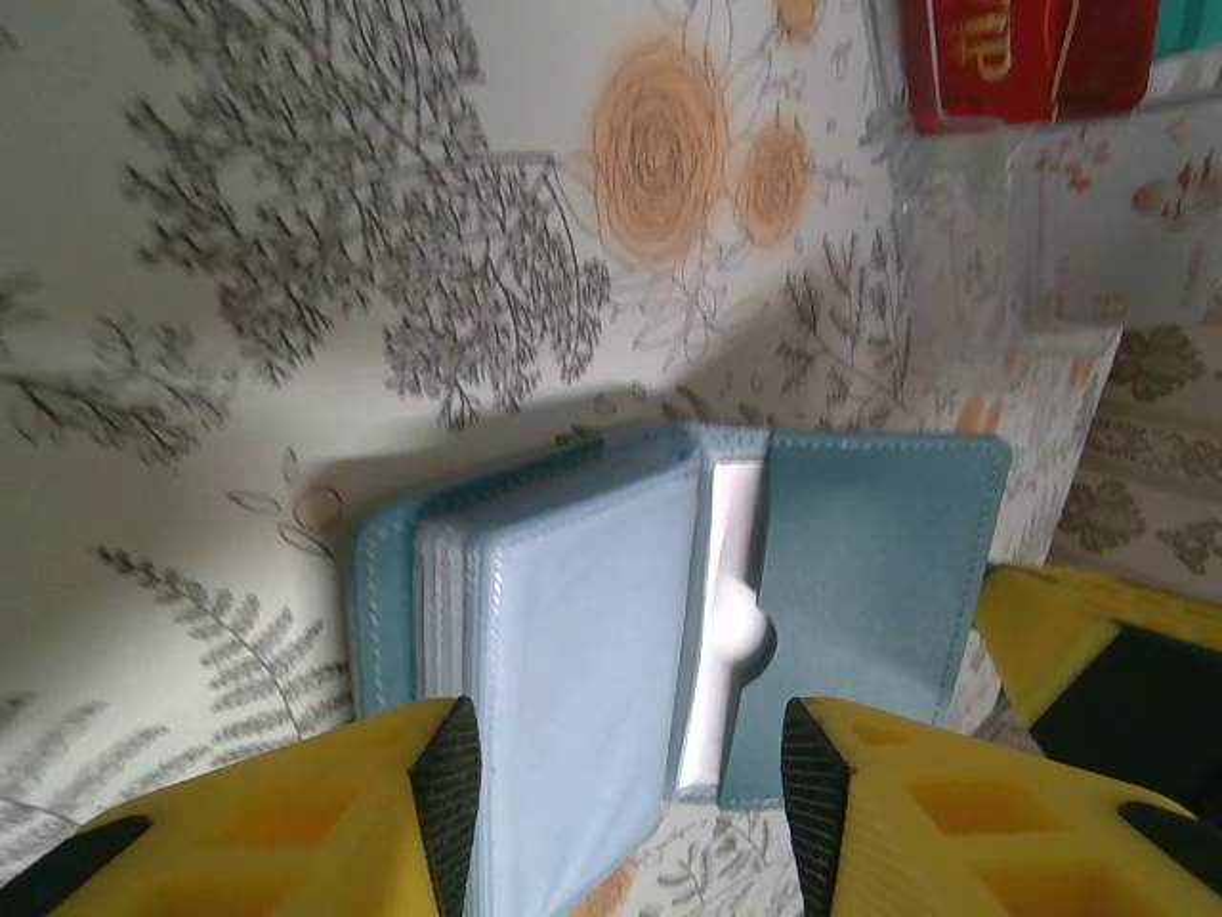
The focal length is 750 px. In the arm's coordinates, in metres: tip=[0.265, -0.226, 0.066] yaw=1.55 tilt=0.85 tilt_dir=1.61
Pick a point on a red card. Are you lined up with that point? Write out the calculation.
Red card: pixel (1032, 58)
Spot straight below the gripper: (470, 631)
Gap right in the image ≈ 0.171 m
Gap up in the image ≈ 0.086 m
Image right, in the arm's axes = (cos(yaw), sin(yaw)) = (cos(1.55), sin(1.55)) = (0.021, 1.000)
Image up, in the arm's axes = (-sin(yaw), cos(yaw)) = (-1.000, 0.021)
Move = gap right · image right + gap up · image up = 0.171 · (0.021, 1.000) + 0.086 · (-1.000, 0.021) = (-0.082, 0.173) m
Goal = tip + move = (0.265, -0.226) + (-0.082, 0.173) = (0.183, -0.053) m
Distance to move = √((-0.082)² + 0.173²) = 0.191 m
Lined up (within 0.02 m)? 0.191 ≥ 0.02, so no
